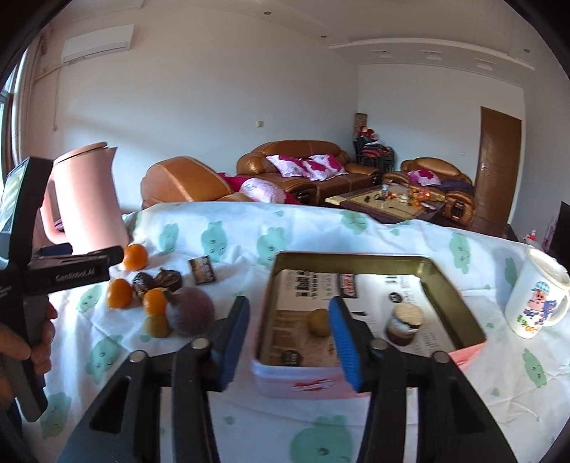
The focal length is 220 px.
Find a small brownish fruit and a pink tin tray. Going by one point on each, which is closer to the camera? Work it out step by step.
Small brownish fruit: at (319, 322), depth ≈ 19.3 cm
Pink tin tray: at (306, 383), depth ≈ 12.4 cm
Compare the depths: 12.4 < 19.3
Answer: pink tin tray
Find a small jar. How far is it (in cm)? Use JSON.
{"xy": [404, 322], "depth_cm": 16.8}
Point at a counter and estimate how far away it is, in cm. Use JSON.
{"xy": [392, 242], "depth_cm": 27.3}
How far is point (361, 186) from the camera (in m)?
2.96
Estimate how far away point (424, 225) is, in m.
0.29
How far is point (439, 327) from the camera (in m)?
0.19
